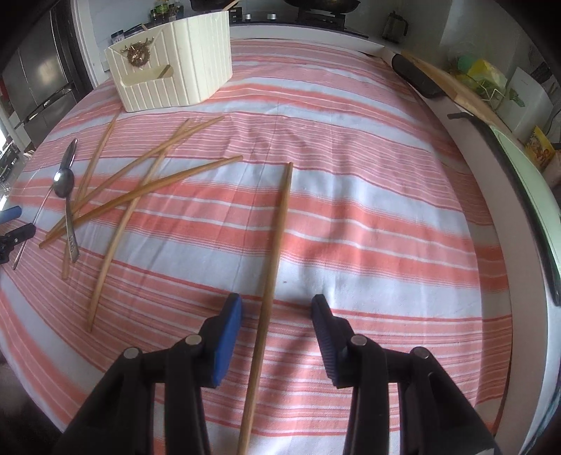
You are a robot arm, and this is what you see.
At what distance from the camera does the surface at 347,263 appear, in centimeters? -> 13.9
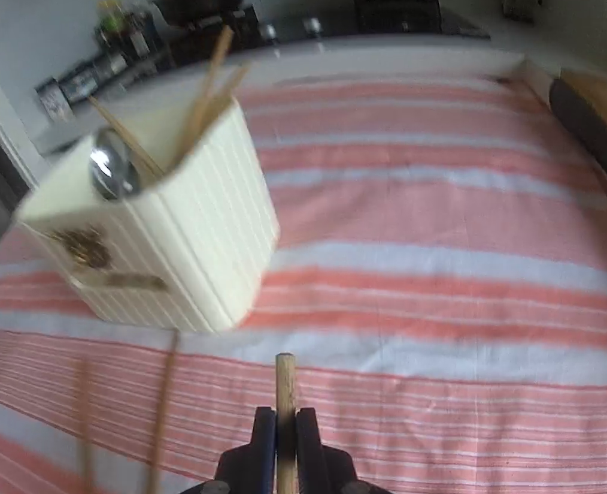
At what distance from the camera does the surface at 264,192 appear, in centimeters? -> 28.1
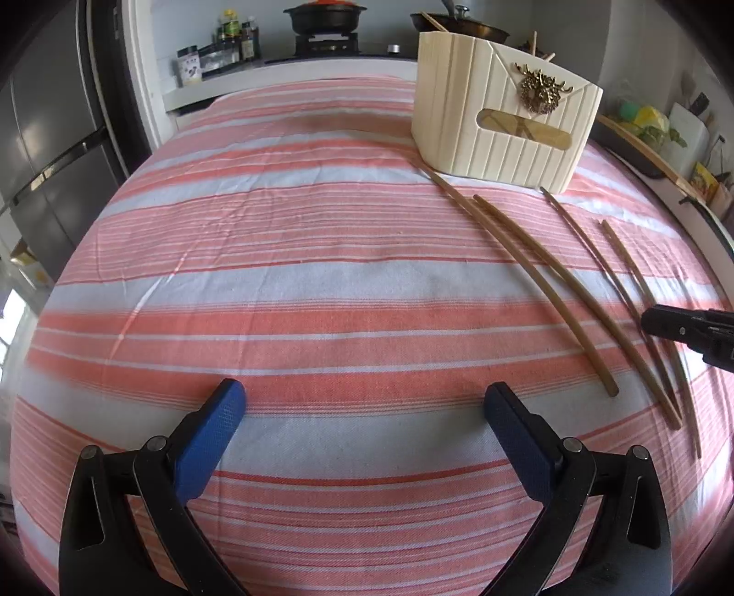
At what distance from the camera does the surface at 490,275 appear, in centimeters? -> 15.1
